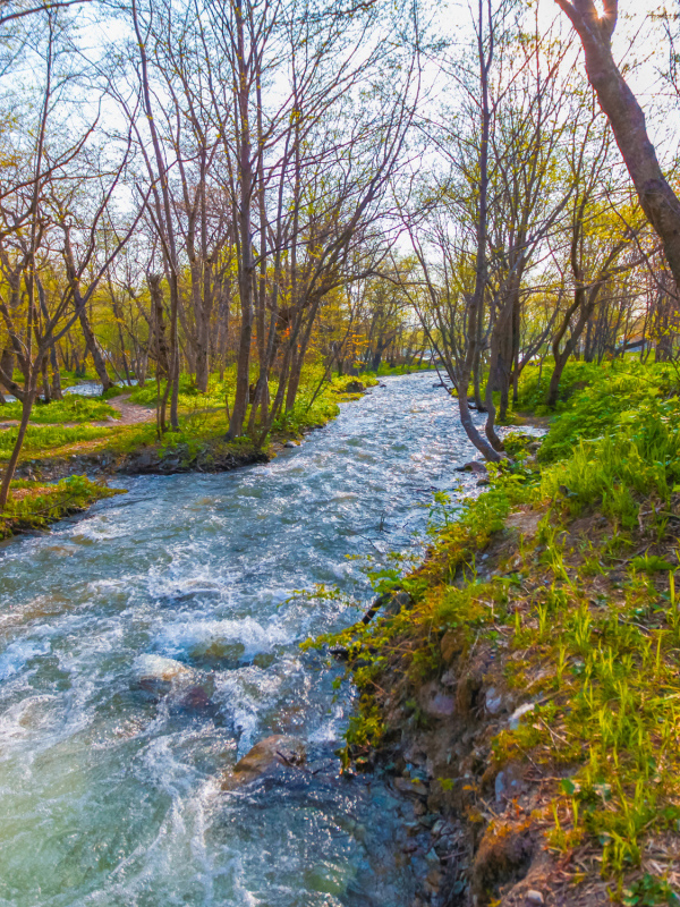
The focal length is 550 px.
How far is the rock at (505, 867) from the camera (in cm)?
224.8
